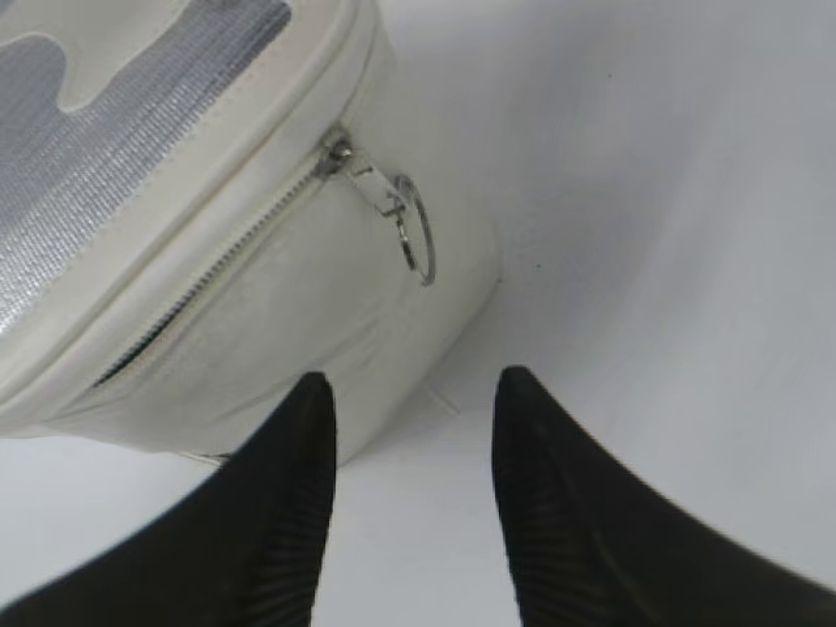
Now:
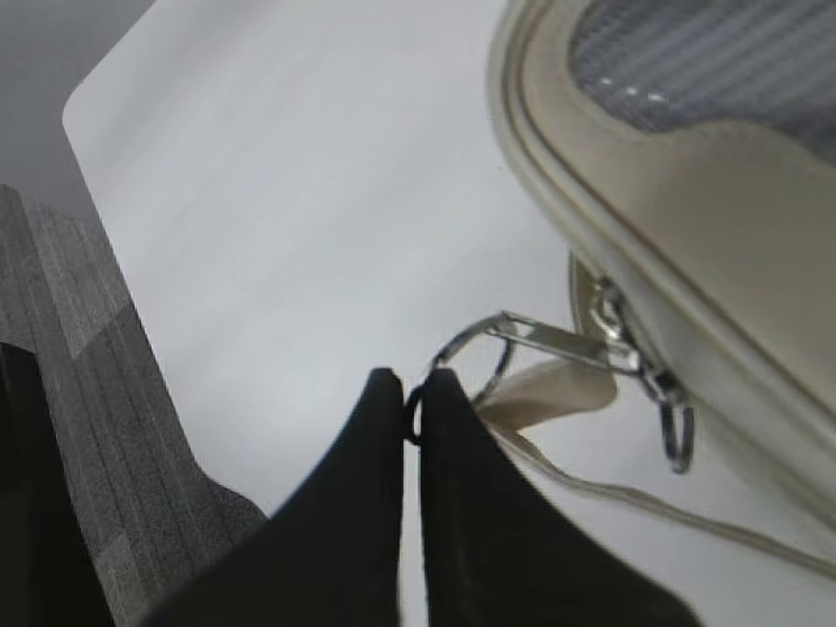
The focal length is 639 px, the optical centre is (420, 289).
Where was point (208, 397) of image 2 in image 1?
out of view
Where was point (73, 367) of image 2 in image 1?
out of view
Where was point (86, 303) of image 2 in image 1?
out of view
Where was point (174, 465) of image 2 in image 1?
out of view
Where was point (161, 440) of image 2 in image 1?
out of view
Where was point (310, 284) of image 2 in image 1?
out of view
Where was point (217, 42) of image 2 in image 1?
out of view
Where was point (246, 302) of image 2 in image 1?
out of view
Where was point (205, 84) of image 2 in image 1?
out of view
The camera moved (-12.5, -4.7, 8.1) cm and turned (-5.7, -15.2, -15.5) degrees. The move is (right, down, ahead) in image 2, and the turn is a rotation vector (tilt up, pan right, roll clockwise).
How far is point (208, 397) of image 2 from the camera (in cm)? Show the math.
In image 1: out of view, so can't triangulate
Estimated depth ~ 33.2 cm
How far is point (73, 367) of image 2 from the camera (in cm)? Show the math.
In image 1: out of view, so can't triangulate
Estimated depth ~ 157.4 cm
